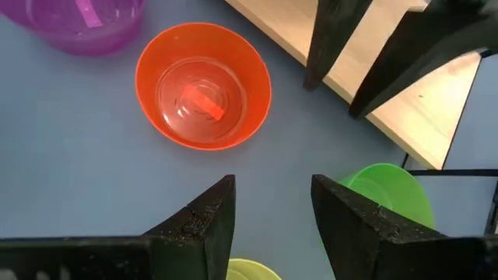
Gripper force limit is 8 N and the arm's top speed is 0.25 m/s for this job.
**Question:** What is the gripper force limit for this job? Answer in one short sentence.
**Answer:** The gripper force limit is 8 N.

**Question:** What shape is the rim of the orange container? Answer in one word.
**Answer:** Round

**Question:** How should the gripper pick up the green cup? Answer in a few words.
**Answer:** Grip it gently by the sides

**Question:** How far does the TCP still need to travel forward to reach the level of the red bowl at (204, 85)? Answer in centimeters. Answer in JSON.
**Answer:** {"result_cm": 16.4}

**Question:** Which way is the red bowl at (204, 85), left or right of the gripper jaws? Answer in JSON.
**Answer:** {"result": "left"}

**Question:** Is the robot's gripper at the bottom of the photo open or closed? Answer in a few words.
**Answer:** It is open

